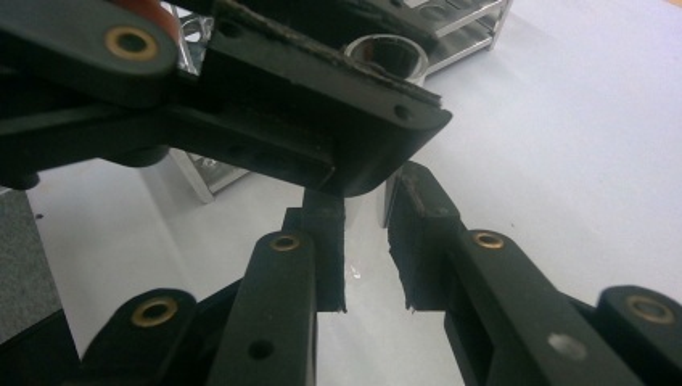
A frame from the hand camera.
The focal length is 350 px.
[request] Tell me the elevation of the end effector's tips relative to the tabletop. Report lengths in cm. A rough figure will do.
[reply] 7
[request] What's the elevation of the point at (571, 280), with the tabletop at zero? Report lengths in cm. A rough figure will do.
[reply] 0
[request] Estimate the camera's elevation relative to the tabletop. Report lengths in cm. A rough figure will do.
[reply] 17
